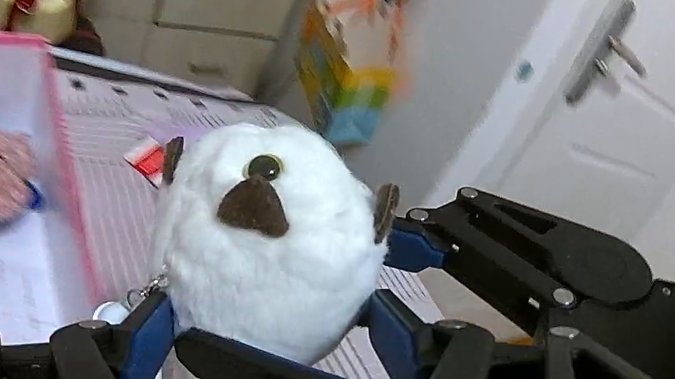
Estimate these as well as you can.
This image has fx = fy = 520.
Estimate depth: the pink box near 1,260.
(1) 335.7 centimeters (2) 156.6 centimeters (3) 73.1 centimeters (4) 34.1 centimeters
(4)

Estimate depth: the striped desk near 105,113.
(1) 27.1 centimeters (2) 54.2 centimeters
(2)

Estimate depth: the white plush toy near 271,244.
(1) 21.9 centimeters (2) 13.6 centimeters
(2)

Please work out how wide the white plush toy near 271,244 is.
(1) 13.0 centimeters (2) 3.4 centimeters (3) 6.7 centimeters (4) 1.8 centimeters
(3)

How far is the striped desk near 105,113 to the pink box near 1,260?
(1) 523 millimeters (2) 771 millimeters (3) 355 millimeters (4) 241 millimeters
(4)

